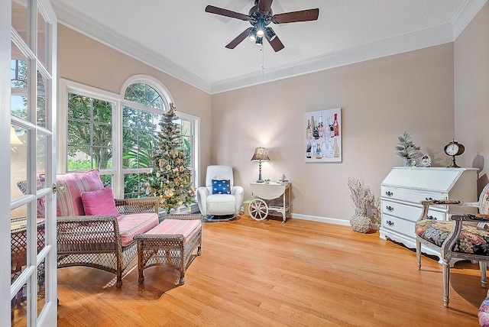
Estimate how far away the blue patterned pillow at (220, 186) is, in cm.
399.4
